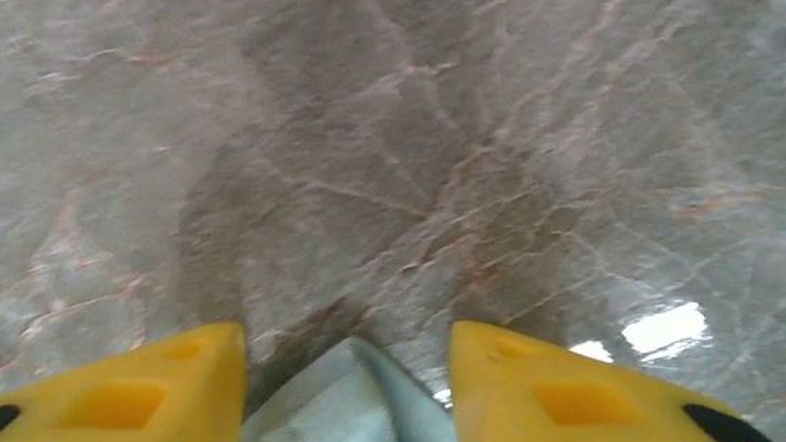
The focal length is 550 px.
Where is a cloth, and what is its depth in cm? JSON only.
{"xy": [350, 418], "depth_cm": 8.9}
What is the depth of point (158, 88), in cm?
8.5
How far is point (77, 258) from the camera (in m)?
0.094
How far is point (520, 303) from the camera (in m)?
0.089
